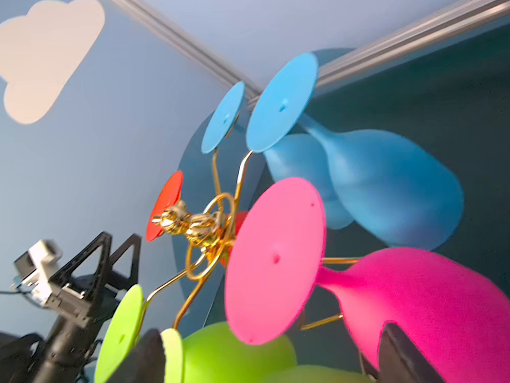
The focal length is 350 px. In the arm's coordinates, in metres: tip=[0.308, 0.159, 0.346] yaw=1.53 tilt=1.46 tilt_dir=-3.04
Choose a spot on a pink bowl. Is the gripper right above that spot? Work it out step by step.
Pink bowl: pixel (440, 317)
Spot straight below the gripper: below the picture
Error right in the picture: about -0.002 m
Error up in the picture: about 0.053 m
Picture right, in the arm's axes = (cos(yaw), sin(yaw)) = (cos(1.53), sin(1.53)) = (0.041, 0.999)
Picture up, in the arm's axes = (-sin(yaw), cos(yaw)) = (-0.999, 0.041)
Move = error right * picture right + error up * picture up = -0.002 * (0.041, 0.999) + 0.053 * (-0.999, 0.041) = (-0.053, 0.000) m
Target = tip + move = (0.308, 0.159) + (-0.053, 0.000) = (0.255, 0.159) m
Distance to move = sqrt((-0.053)^2 + 0.000^2) = 0.053 m
Lined up (within 0.02 m)? 0.053 >= 0.02, so no
